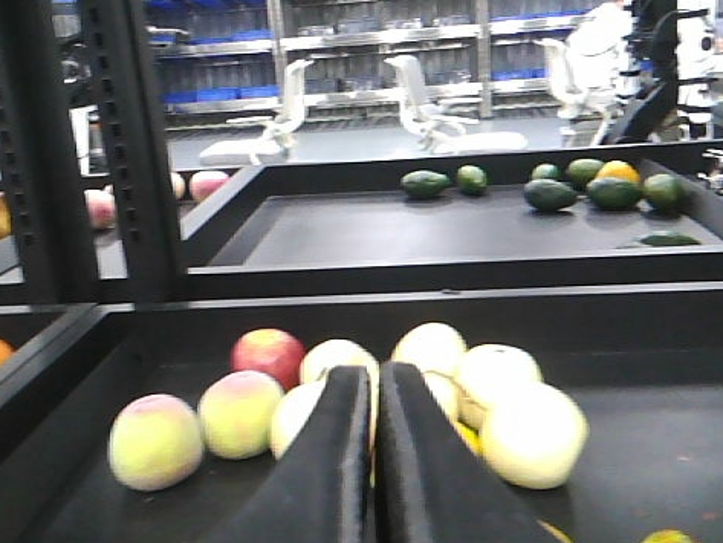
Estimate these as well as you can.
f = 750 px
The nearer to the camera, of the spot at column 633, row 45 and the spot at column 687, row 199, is the spot at column 687, row 199.
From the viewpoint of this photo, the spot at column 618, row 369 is 31 inches away.
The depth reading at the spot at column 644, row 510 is 22 inches.
